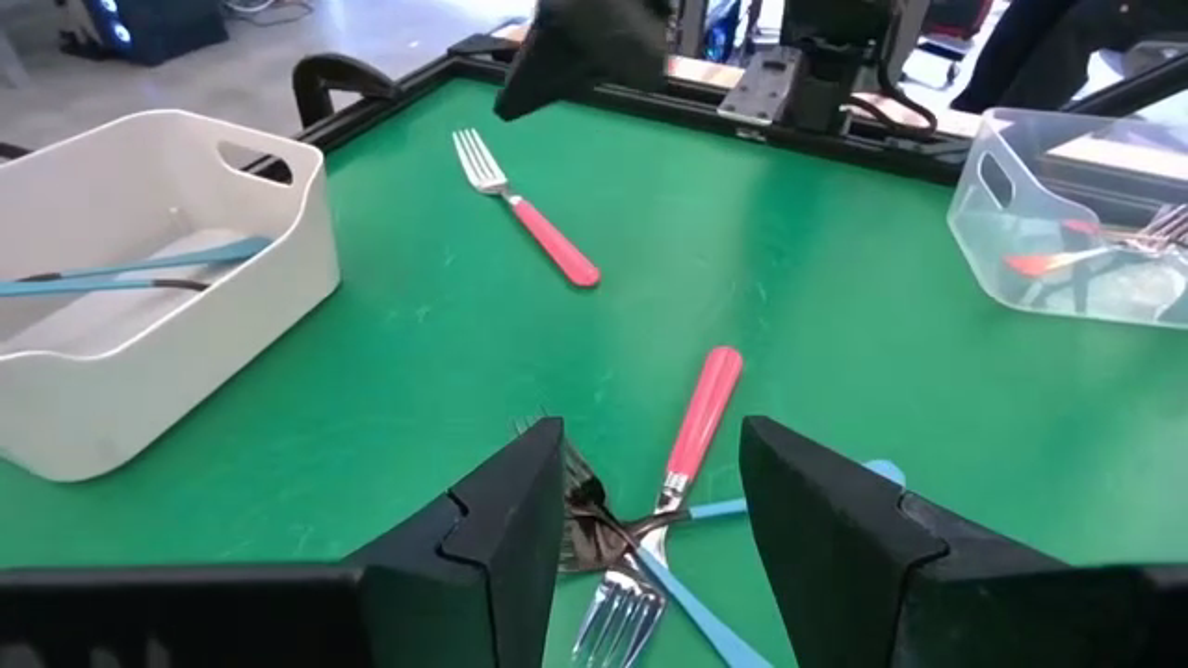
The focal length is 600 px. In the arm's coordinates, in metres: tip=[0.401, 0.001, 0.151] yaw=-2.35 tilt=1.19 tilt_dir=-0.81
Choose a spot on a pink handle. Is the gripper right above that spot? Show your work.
Pink handle: pixel (702, 418)
Going straight down, the gripper lands: below the picture
Gap right in the picture ~ 0.052 m
Gap up in the picture ~ 0.130 m
Picture right, in the arm's axes = (cos(yaw), sin(yaw)) = (cos(-2.35), sin(-2.35)) = (-0.703, -0.711)
Picture up, in the arm's axes = (-sin(yaw), cos(yaw)) = (0.711, -0.703)
Move = gap right * picture right + gap up * picture up = 0.052 * (-0.703, -0.711) + 0.130 * (0.711, -0.703) = (0.056, -0.128) m
Goal = tip + move = (0.401, 0.001) + (0.056, -0.128) = (0.457, -0.127) m
Distance to move = sqrt(0.056**2 + (-0.128)**2) = 0.140 m
Lined up (within 0.02 m)? 0.140 >= 0.02, so no
